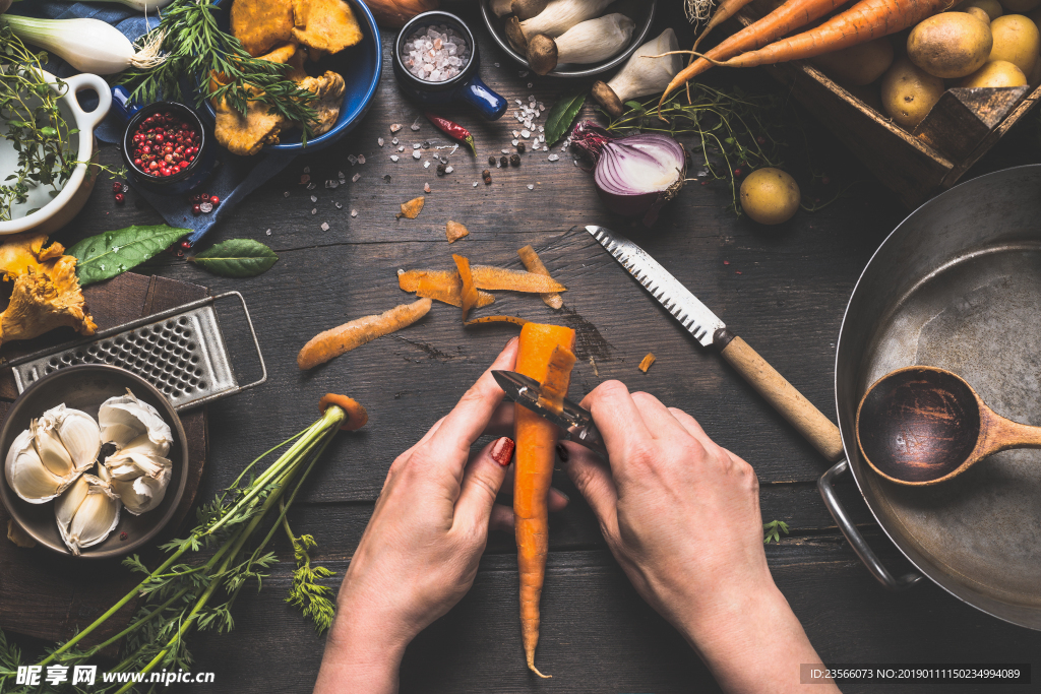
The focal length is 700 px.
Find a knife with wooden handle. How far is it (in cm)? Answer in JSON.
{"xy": [724, 341], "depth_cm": 45.5}
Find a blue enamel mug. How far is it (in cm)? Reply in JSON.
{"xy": [448, 86], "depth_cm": 45.5}
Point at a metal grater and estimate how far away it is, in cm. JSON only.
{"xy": [159, 354], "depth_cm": 44.5}
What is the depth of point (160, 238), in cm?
46.2
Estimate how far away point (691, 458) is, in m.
0.405
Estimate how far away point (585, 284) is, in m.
0.476
